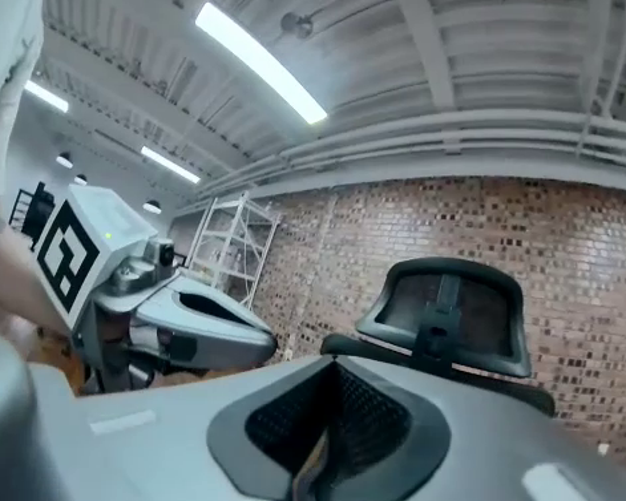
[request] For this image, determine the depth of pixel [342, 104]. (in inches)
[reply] approx. 74.0 in
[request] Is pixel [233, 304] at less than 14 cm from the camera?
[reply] no
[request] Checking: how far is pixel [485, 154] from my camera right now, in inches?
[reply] approx. 51.6 in
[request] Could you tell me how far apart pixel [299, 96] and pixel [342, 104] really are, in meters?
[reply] approx. 0.813 m
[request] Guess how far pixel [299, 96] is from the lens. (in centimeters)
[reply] approx. 131.4 cm
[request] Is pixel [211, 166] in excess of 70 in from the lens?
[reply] yes
